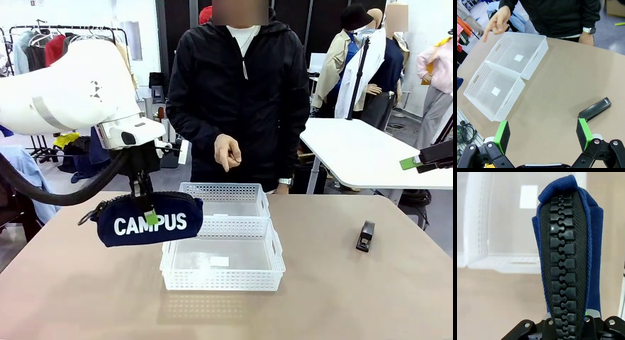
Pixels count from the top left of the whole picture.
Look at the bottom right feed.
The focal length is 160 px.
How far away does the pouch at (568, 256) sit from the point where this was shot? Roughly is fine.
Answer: 7 centimeters, roughly.
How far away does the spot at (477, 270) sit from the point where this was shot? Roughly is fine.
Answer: 35 centimeters, roughly.
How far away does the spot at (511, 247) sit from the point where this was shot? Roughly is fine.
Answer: 33 centimeters, roughly.
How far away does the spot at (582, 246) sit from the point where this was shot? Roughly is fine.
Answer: 7 centimeters, roughly.
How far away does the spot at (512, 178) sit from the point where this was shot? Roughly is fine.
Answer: 31 centimeters, roughly.
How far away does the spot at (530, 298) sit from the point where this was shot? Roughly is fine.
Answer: 35 centimeters, roughly.
